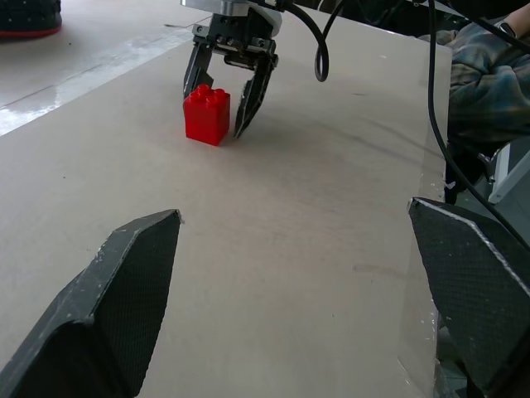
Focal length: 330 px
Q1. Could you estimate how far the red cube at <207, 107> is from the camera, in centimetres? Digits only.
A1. 27.1

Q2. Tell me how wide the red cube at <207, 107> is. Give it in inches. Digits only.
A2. 1.6

